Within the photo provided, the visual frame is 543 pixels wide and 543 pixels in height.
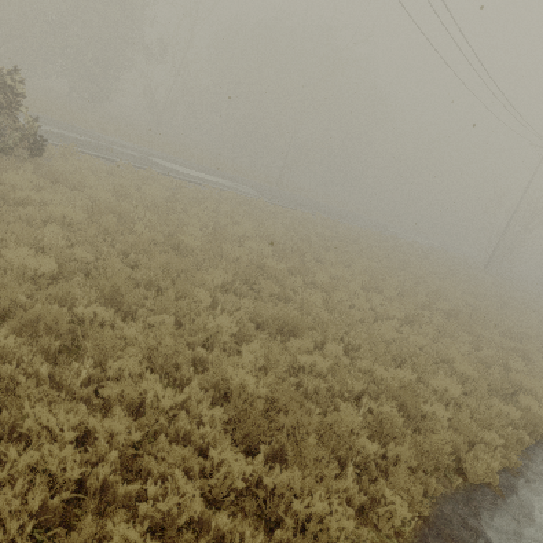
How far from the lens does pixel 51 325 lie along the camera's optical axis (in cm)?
599

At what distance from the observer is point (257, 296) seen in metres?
10.5

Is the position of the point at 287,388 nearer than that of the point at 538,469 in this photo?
Yes

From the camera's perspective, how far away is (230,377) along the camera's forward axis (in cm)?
658

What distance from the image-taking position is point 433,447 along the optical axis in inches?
249

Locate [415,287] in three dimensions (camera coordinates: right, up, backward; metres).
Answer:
(6.14, -0.71, -17.94)

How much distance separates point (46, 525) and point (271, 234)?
1260 centimetres

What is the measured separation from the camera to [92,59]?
3329cm

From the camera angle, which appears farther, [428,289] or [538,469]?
[428,289]

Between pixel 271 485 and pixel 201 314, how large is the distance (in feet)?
13.7

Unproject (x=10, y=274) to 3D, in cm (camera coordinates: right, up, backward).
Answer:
(-406, -5, -747)

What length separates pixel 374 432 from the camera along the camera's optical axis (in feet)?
22.3

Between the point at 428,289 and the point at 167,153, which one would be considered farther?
the point at 167,153

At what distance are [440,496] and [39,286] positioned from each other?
718cm

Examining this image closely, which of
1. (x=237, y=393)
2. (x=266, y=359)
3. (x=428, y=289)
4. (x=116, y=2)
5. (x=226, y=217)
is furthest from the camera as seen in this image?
(x=116, y=2)

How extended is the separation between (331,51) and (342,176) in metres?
15.7

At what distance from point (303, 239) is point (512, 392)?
9.40m

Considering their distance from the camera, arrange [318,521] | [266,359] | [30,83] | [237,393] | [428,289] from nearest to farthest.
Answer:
[318,521], [237,393], [266,359], [428,289], [30,83]

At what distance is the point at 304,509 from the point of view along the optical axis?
4343 millimetres

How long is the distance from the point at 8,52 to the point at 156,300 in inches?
1044
